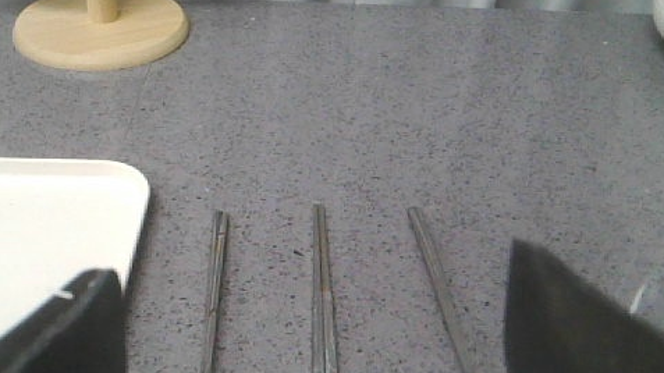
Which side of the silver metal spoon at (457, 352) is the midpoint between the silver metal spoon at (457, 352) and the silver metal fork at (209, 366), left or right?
left

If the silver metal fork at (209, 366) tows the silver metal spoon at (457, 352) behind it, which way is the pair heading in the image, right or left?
left

